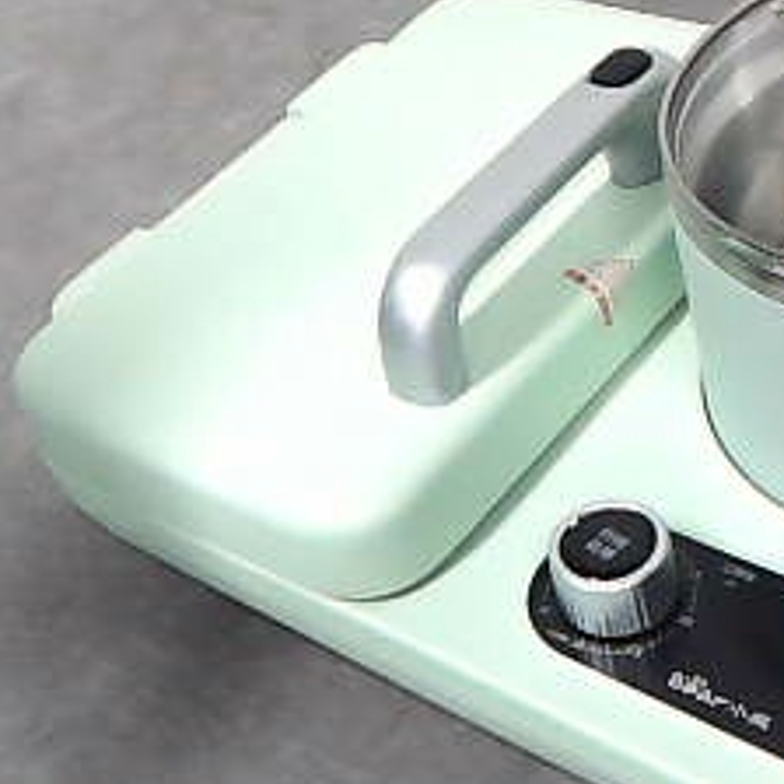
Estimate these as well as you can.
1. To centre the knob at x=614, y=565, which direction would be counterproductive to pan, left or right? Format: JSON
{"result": "left"}
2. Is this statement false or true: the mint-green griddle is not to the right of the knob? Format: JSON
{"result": "true"}
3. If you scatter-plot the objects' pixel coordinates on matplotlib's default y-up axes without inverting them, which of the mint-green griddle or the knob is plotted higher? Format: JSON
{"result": "the knob"}
